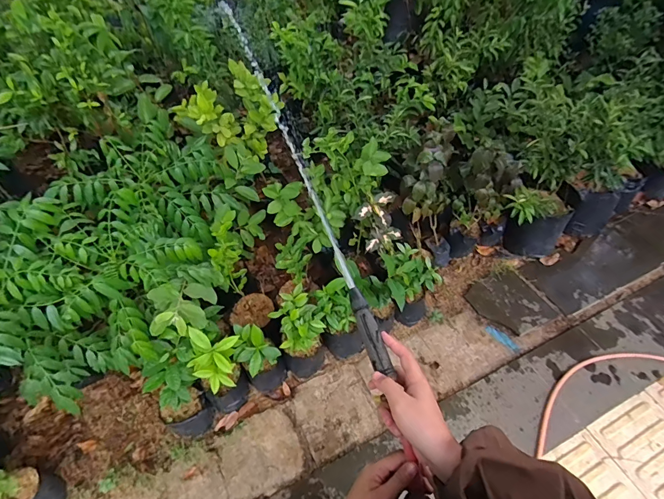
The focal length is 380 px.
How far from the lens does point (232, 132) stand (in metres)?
1.778

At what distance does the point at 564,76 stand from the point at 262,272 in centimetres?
219.2

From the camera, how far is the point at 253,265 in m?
1.977

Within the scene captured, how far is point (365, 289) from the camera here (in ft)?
4.714

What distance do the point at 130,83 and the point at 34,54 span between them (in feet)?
1.239

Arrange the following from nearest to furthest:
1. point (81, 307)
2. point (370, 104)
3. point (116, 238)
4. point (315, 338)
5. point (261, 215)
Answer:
point (81, 307)
point (116, 238)
point (315, 338)
point (261, 215)
point (370, 104)

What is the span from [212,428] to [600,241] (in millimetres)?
2406

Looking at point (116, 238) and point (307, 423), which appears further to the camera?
point (307, 423)

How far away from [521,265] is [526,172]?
1.850ft

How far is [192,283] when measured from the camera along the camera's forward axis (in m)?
1.246

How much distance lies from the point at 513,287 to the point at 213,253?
1.451 meters

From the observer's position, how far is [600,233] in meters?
2.281

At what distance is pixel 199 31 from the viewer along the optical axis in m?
1.743

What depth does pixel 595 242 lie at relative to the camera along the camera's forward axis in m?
2.300

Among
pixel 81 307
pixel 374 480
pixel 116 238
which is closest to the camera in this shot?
pixel 374 480

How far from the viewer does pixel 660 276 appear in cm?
212.4

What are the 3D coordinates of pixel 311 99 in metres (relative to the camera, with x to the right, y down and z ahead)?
(-0.097, -0.715, 1.782)

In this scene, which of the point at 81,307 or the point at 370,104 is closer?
the point at 81,307

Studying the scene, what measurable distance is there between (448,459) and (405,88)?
1765mm

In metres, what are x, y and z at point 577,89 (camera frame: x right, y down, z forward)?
(1.480, -0.965, 2.263)

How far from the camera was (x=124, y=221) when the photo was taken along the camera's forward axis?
1335 millimetres

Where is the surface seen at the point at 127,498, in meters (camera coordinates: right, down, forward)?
(-0.706, 0.860, 1.296)

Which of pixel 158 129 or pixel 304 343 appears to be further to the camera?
pixel 158 129
